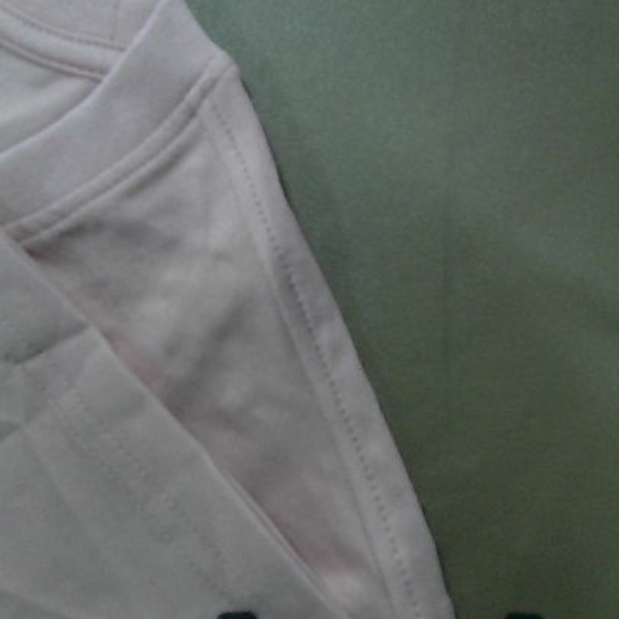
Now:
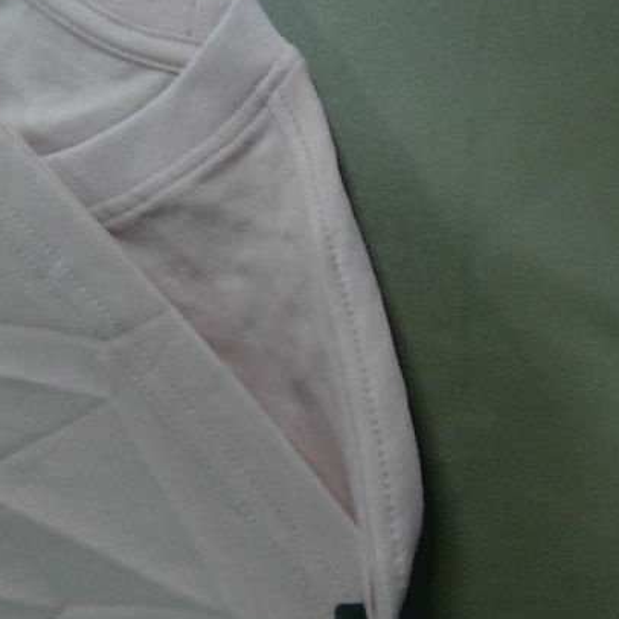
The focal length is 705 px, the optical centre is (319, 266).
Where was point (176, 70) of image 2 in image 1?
[98, 77]
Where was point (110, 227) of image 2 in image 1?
[26, 247]
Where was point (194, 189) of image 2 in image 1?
[118, 205]
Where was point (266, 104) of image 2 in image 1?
[196, 114]
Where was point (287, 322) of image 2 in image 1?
[215, 345]
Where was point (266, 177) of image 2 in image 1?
[193, 191]
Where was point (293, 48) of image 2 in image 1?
[225, 53]
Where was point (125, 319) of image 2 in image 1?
[41, 343]
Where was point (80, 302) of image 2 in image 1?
out of view
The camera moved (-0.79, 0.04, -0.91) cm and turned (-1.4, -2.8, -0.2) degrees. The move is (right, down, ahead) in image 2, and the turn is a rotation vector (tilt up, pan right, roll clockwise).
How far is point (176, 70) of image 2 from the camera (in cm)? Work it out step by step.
Match in image 1: (98, 77)
Lens distortion: small
Without the rotation = (98, 77) rotated by (1.4, 2.8, 0.2) degrees = (135, 60)
Disparity in x = 135 − 176 = -41 px
Pixels from centre = 135 − 319 = -184 px
Depth = (focal length × move right − pixels from centre × move ahead) ÷ disparity = (705 × (-0.79) − (-184) × (-0.91)) ÷ (-41) = (-556.95 − 167.44) ÷ (-41) = -724.39 ÷ (-41) = 17.7 cm
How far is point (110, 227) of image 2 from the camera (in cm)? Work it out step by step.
Match in image 1: (26, 247)
Lens distortion: small
Without the rotation = (26, 247) rotated by (1.4, 2.8, 0.2) degrees = (65, 229)
Disparity in x = 65 − 110 = -45 px
Pixels from centre = 65 − 319 = -254 px
Depth = (focal length × move right − pixels from centre × move ahead) ÷ disparity = (705 × (-0.79) − (-254) × (-0.91)) ÷ (-45) = (-556.95 − 231.14) ÷ (-45) = -788.09 ÷ (-45) = 17.5 cm
